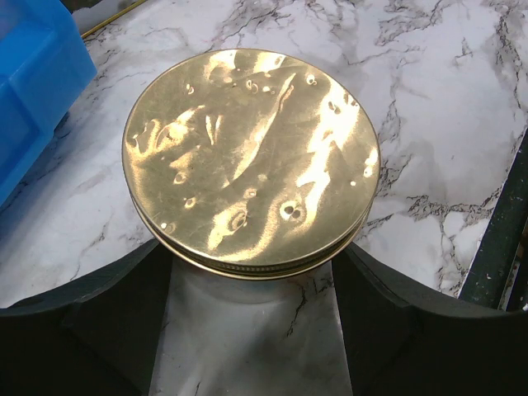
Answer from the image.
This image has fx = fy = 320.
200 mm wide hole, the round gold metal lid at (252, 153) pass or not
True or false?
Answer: True.
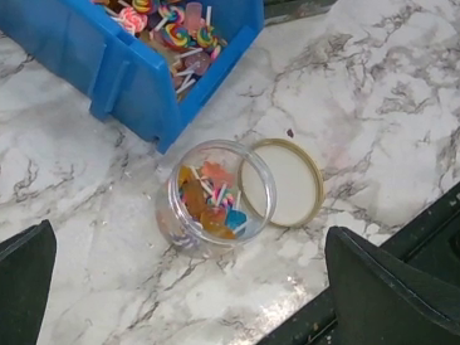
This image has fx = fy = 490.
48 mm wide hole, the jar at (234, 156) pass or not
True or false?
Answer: False.
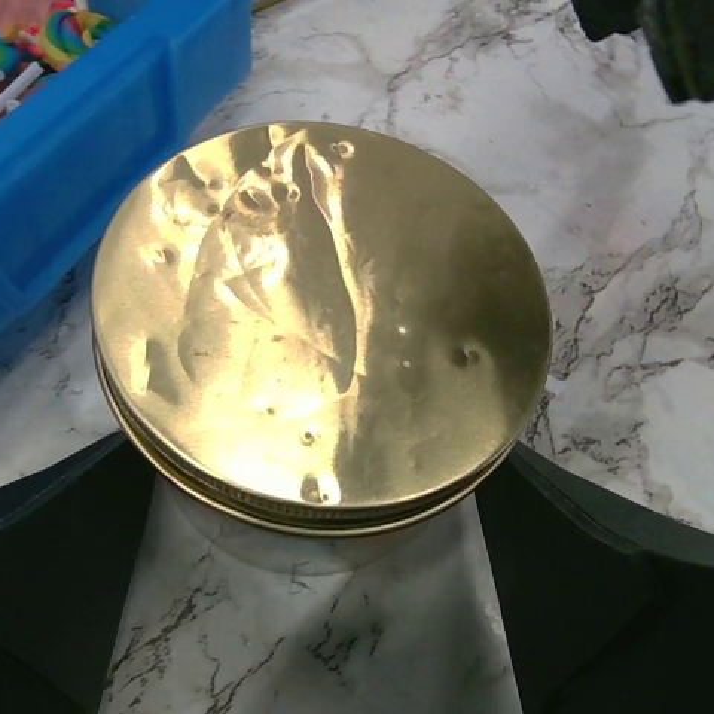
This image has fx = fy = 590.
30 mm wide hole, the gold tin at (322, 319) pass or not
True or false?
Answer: False.
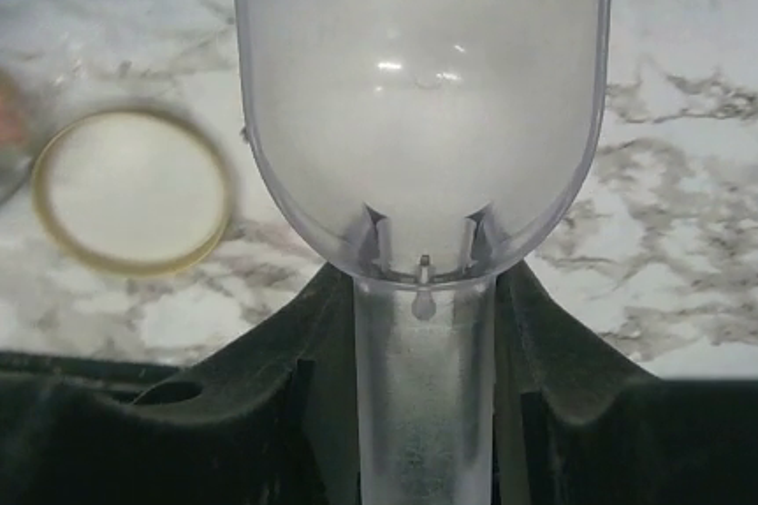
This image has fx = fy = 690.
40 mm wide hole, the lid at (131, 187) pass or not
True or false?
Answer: False.
